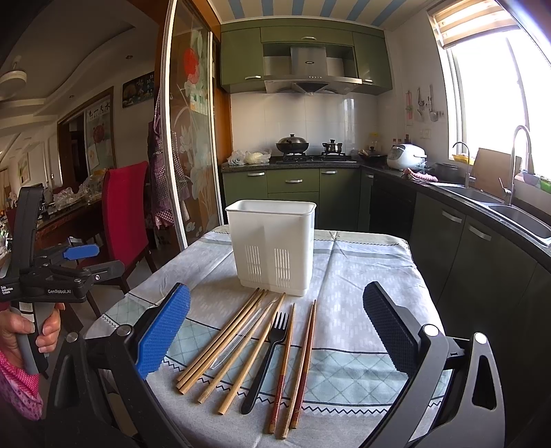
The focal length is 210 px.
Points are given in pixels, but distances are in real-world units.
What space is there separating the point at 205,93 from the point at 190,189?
0.848 meters

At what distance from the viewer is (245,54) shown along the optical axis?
5.040 ft

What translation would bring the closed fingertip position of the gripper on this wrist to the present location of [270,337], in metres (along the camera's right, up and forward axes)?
(-0.006, -0.124, 0.152)

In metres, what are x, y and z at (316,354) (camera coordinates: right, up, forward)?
(0.058, -0.172, 0.247)

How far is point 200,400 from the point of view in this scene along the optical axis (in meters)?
0.179

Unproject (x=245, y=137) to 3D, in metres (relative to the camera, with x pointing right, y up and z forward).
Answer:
(-0.312, 1.011, 2.221)

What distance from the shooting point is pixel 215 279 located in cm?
42.8

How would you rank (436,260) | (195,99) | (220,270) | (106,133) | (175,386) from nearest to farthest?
1. (175,386)
2. (220,270)
3. (436,260)
4. (195,99)
5. (106,133)

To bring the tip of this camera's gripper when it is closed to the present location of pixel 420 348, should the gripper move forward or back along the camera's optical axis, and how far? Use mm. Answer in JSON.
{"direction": "back", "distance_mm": 71}

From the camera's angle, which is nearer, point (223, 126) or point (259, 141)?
point (223, 126)

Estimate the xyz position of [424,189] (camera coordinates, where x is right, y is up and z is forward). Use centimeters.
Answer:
(77.1, 19.3, 87.0)

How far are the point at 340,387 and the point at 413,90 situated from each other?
88.18 inches

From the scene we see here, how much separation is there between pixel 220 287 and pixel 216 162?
1537mm

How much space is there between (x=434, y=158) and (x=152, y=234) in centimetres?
289.1

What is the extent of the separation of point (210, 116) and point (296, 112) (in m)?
1.018

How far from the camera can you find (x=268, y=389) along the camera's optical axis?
202 millimetres

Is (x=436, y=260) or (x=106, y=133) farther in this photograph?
(x=106, y=133)

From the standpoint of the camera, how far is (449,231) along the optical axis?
27.47 inches

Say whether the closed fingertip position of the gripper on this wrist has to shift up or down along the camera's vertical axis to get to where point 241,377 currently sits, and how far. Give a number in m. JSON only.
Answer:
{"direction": "down", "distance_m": 0.153}

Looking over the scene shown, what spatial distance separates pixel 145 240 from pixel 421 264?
5.655 ft

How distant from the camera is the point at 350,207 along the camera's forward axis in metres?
1.928

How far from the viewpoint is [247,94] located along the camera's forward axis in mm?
2040

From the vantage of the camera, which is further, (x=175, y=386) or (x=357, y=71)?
(x=357, y=71)

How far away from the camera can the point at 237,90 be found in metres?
1.926

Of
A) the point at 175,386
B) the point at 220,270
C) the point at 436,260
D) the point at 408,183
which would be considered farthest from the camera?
the point at 408,183

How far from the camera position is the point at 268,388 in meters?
0.203

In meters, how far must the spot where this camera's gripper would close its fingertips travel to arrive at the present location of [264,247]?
0.218
